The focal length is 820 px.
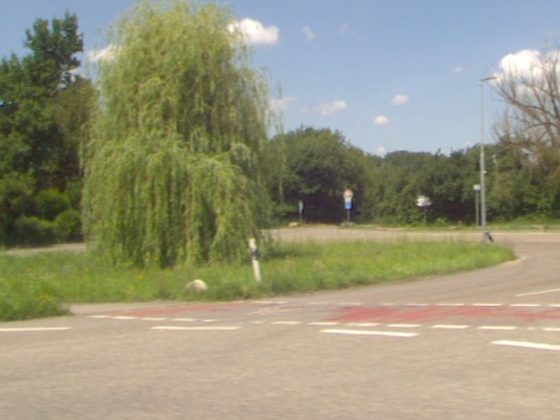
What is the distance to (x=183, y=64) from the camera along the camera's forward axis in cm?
2811

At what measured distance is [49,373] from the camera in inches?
351

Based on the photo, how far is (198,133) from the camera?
2899 centimetres

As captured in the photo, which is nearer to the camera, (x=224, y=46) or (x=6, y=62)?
(x=224, y=46)

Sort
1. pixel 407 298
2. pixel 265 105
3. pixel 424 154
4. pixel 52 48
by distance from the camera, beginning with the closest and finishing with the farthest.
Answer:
pixel 407 298, pixel 265 105, pixel 52 48, pixel 424 154

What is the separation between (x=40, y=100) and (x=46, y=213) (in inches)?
380

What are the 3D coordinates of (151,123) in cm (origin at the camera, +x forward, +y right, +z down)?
(2754, -423, -274)

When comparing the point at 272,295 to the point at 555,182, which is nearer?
the point at 272,295

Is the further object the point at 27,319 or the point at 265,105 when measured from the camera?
the point at 265,105

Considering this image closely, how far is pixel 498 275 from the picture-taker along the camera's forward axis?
2218 cm

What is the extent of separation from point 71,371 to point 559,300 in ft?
31.1

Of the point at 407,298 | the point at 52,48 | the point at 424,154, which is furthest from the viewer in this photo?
the point at 424,154

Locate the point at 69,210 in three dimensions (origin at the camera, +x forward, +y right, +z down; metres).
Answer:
(53.51, -13.50, 0.04)

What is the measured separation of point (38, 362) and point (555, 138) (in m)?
63.3

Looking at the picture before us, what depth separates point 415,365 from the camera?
832 centimetres

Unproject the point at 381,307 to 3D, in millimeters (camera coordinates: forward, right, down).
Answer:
(15097, 1884, 1718)

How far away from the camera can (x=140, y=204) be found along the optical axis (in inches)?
1057

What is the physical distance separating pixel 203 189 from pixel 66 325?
14.2 meters

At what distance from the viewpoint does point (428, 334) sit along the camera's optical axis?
35.4 feet

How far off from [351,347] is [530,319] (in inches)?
132

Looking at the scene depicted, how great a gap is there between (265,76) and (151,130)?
4.39 m

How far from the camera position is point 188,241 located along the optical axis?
89.0ft

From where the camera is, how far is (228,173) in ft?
90.1
